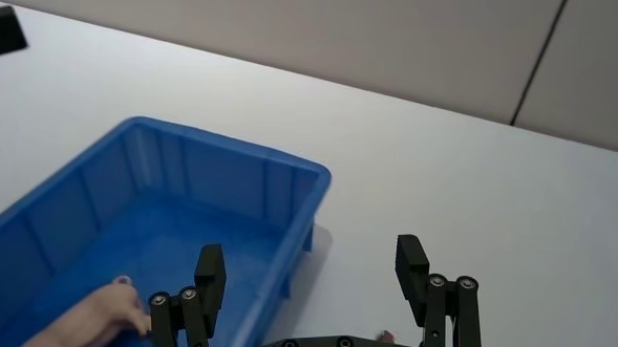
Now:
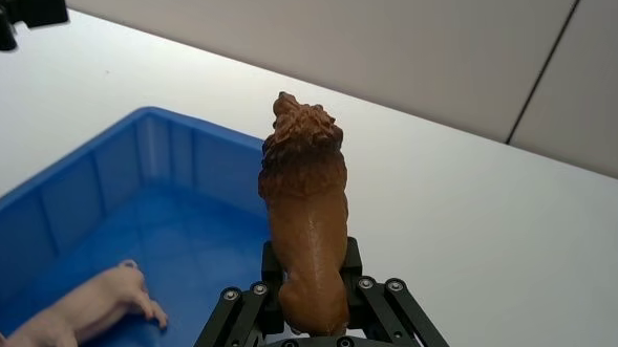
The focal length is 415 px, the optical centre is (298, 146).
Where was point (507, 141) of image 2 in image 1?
[511, 122]
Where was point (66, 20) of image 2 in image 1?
[26, 45]
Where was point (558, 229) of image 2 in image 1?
[567, 213]
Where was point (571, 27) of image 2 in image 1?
[572, 1]
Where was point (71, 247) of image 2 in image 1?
[67, 265]
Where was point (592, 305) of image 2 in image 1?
[603, 293]
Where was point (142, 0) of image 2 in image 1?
[131, 3]
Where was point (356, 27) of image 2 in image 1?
[348, 16]
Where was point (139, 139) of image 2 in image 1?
[128, 151]
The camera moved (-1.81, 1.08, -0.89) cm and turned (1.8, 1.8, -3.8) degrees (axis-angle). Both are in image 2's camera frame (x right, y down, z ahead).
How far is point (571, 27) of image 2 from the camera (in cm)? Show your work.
In image 1: (572, 1)
Lens distortion: small
Corrected for the turn = (572, 1) rotated by (-1.8, -1.8, 3.8) degrees = (559, 36)
Disparity in x = 559 - 571 = -12 px
Pixels from centre = 559 - 298 = 261 px
Depth = (focal length * move right - pixels from centre * move ahead) / disparity = (415 * (-1.81) - 261 * (-0.89)) / (-12) = (-751.15 - (-232.29)) / (-12) = -518.86 / (-12) = 43.2 cm
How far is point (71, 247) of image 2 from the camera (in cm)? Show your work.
In image 1: (67, 265)
Lens distortion: small
Corrected for the turn = (67, 265) rotated by (-1.8, -1.8, 3.8) degrees = (39, 265)
Disparity in x = 39 - 71 = -32 px
Pixels from centre = 39 - 298 = -259 px
Depth = (focal length * move right - pixels from centre * move ahead) / disparity = (415 * (-1.81) - (-259) * (-0.89)) / (-32) = (-751.15 - 230.51) / (-32) = -981.66 / (-32) = 30.7 cm
